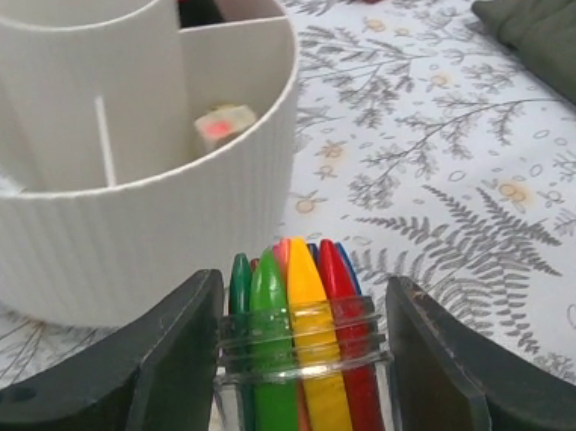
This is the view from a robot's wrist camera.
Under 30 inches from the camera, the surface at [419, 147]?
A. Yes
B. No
A.
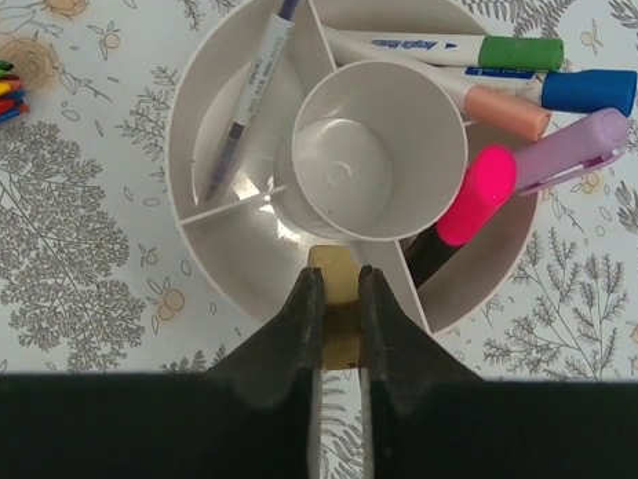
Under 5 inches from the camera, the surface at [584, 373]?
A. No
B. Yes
A.
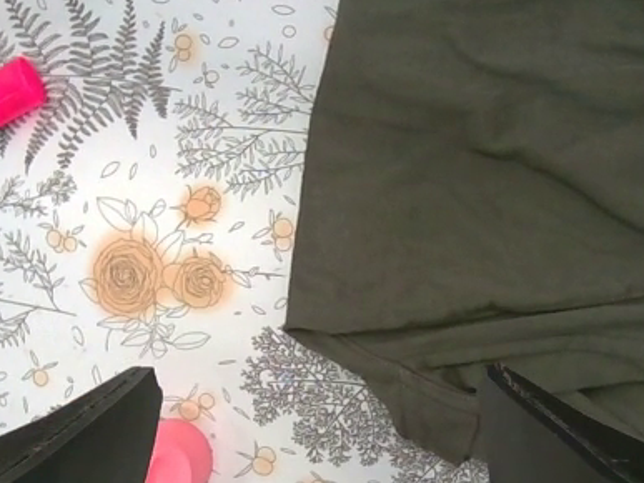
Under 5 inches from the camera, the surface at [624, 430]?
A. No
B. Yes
A.
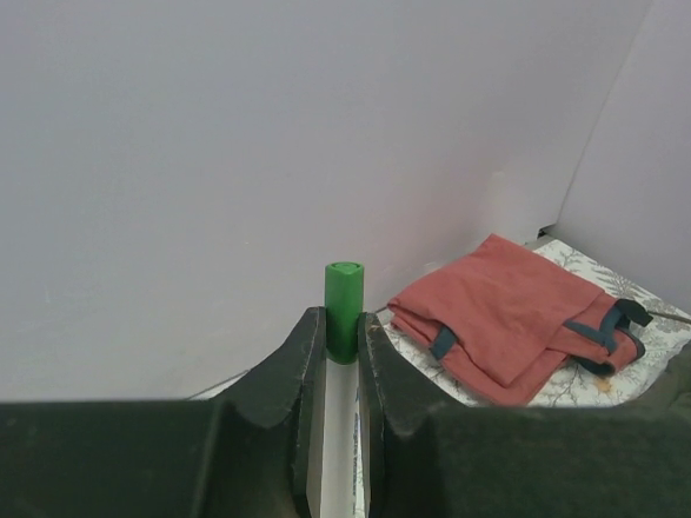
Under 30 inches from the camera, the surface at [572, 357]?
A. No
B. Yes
B.
